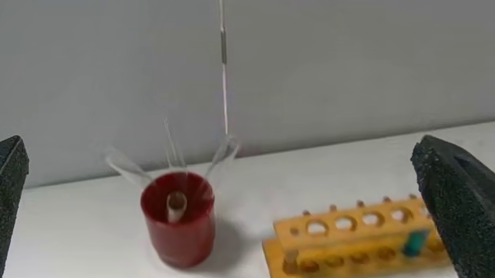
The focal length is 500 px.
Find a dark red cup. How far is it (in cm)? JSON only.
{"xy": [182, 239], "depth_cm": 54.8}
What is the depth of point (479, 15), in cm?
59.6
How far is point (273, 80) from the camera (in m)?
0.636
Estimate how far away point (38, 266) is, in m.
0.619
